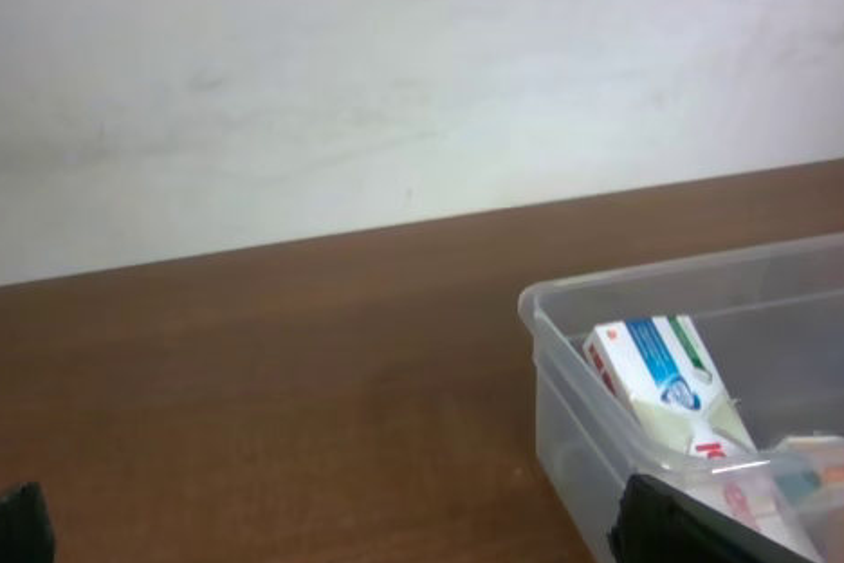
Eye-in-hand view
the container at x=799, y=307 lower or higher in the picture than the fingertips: higher
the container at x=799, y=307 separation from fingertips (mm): 338
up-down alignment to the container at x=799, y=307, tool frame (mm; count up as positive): -70
